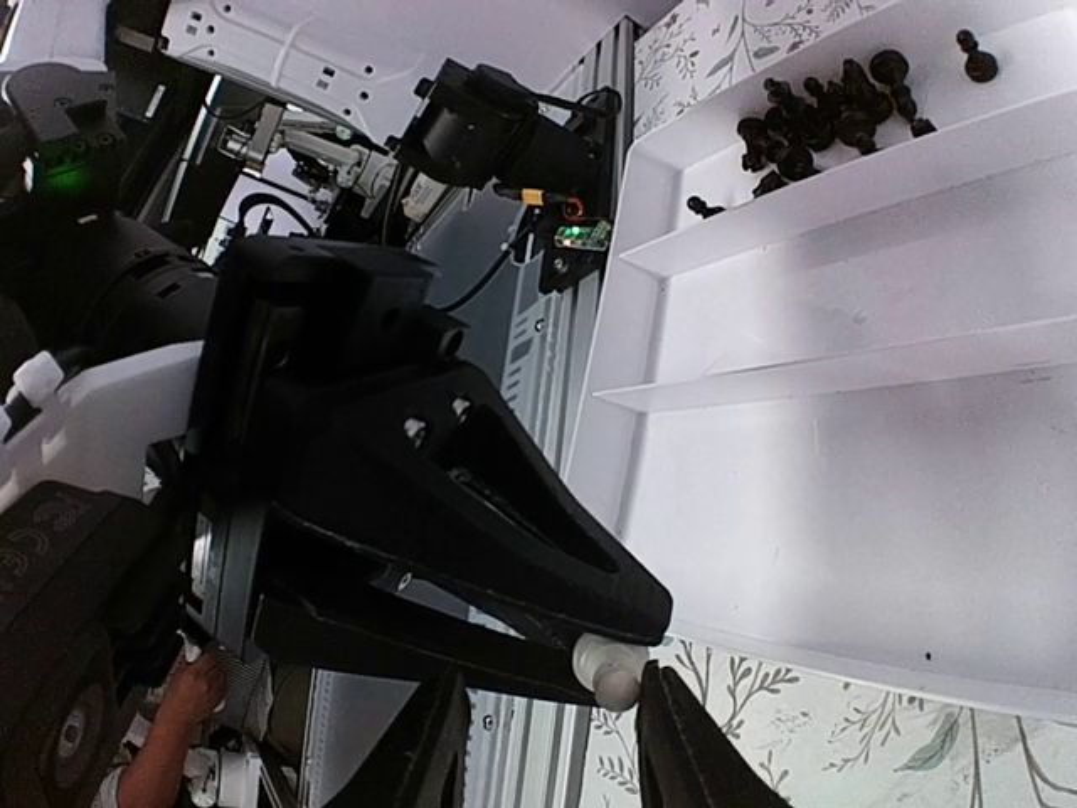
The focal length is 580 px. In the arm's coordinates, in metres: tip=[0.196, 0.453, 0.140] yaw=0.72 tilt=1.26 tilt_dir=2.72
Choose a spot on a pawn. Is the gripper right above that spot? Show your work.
Pawn: at (981, 66)
Where the gripper would land: (549, 693)
Error right in the image: about 0.152 m
Error up in the image: about 0.191 m
Image right, in the arm's axes = (cos(yaw), sin(yaw)) = (cos(0.72), sin(0.72)) = (0.752, 0.659)
Image up, in the arm's axes = (-sin(yaw), cos(yaw)) = (-0.659, 0.752)
Move = error right * image right + error up * image up = 0.152 * (0.752, 0.659) + 0.191 * (-0.659, 0.752) = (-0.012, 0.244) m
New position = tip + move = (0.196, 0.453) + (-0.012, 0.244) = (0.184, 0.697) m
Length of the move = sqrt((-0.012)^2 + 0.244^2) = 0.244 m
Lined up (within 0.02 m)? 0.244 >= 0.02, so no
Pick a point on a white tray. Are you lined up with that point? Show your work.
White tray: at (828, 430)
Where the gripper would land: (549, 693)
Error right in the image: about 0.012 m
Error up in the image: about 0.094 m
Image right, in the arm's axes = (cos(yaw), sin(yaw)) = (cos(0.72), sin(0.72)) = (0.752, 0.659)
Image up, in the arm's axes = (-sin(yaw), cos(yaw)) = (-0.659, 0.752)
Move = error right * image right + error up * image up = 0.012 * (0.752, 0.659) + 0.094 * (-0.659, 0.752) = (-0.053, 0.079) m
New position = tip + move = (0.196, 0.453) + (-0.053, 0.079) = (0.143, 0.532) m
Length of the move = sqrt((-0.053)^2 + 0.079^2) = 0.095 m
Lined up (within 0.02 m)? 0.095 >= 0.02, so no
